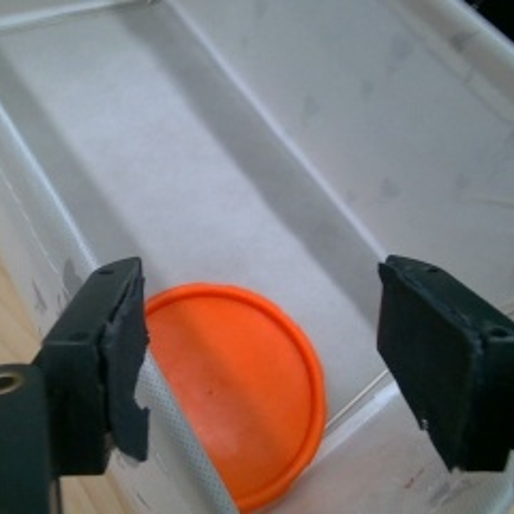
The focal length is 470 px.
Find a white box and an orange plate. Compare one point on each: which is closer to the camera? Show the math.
White box: at (260, 142), depth ≈ 43.5 cm
Orange plate: at (232, 350), depth ≈ 32.1 cm
Comparison: 32.1 < 43.5
Closer: orange plate
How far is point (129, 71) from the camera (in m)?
0.440
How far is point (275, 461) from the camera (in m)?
0.293
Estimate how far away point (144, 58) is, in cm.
45.2
